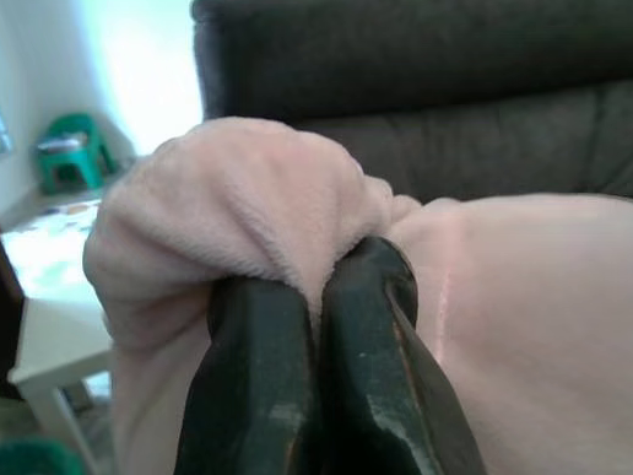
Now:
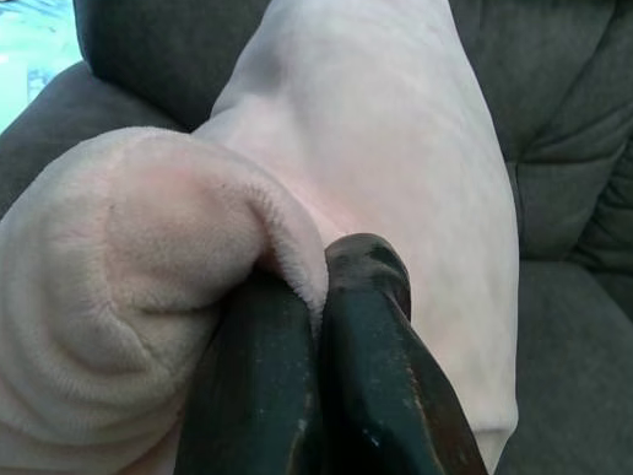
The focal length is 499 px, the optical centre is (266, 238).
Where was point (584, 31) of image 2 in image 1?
[579, 113]
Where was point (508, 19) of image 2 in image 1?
[519, 123]
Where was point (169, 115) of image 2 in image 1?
hidden
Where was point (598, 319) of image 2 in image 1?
out of view
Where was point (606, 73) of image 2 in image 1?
[611, 134]
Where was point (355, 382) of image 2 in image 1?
on the gripper
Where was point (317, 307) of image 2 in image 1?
on the gripper
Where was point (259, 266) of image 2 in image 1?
moved
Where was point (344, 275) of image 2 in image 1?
on the gripper
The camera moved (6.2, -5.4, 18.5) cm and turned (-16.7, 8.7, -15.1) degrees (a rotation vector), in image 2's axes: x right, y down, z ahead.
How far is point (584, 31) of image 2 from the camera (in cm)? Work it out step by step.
Match in image 1: (579, 113)
Lens distortion: small
Without the rotation = (579, 113) rotated by (16.7, -8.7, 15.1) degrees = (546, 44)
Disparity in x = 546 - 584 = -38 px
Pixels from centre = 546 - 266 = 280 px
Depth = (focal length * move right - pixels from centre * move ahead) / disparity = (499 * 6.2 - 280 * 18.5) / (-38) = (3093.8 - 5180) / (-38) = -2086.2 / (-38) = 54.9 cm
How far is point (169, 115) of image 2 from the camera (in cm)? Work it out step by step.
Match in image 1: hidden, so can't triangulate
Depth by eye: about 54.8 cm
